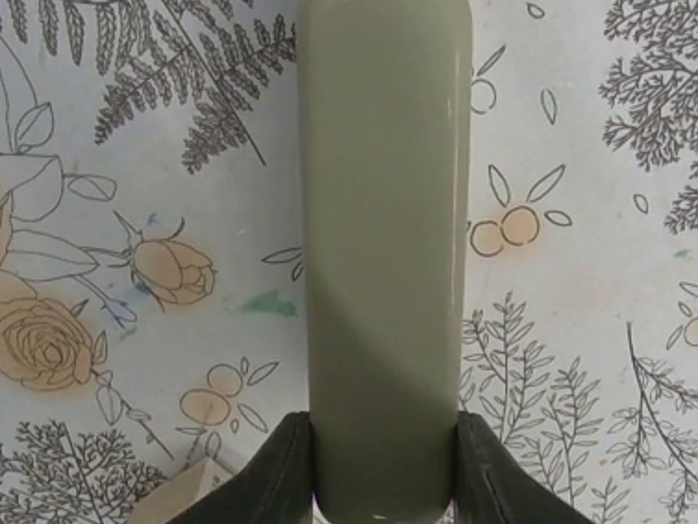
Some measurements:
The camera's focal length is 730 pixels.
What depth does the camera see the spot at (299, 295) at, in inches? 6.9
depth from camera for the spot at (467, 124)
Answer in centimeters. 11.9
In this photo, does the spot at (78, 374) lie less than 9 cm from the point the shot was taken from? nope
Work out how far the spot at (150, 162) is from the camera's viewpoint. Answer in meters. 0.160
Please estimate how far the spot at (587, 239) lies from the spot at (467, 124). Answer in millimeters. 64
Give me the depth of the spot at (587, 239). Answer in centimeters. 16.9
